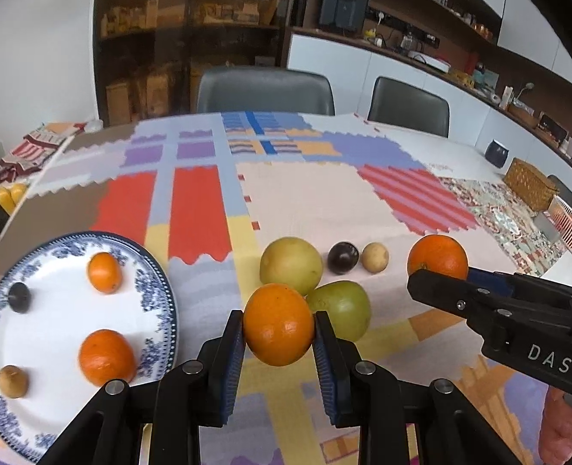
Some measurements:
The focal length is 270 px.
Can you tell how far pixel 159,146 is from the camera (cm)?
39.3 cm.
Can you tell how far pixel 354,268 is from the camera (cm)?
24.8 cm.
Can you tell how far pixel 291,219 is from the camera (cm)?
28.9 cm.
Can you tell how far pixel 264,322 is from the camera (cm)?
9.7 cm.
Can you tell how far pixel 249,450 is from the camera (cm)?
12.0 cm.
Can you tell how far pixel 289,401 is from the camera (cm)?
14.8 cm.
